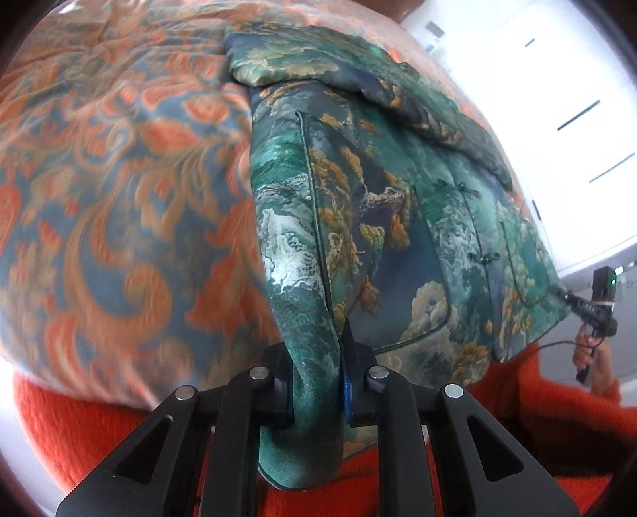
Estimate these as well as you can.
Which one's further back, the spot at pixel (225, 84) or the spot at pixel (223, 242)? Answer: spot at pixel (225, 84)
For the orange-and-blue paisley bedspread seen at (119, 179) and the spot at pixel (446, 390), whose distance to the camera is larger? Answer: orange-and-blue paisley bedspread seen at (119, 179)
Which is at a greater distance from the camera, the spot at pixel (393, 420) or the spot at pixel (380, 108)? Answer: spot at pixel (380, 108)
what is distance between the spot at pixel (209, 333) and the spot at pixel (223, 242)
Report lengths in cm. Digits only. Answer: 5.7
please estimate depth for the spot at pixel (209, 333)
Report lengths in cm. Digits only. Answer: 12.6
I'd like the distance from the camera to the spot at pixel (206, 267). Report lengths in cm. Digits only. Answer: 13.6
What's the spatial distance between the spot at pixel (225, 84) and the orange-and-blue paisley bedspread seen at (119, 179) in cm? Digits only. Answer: 14.6
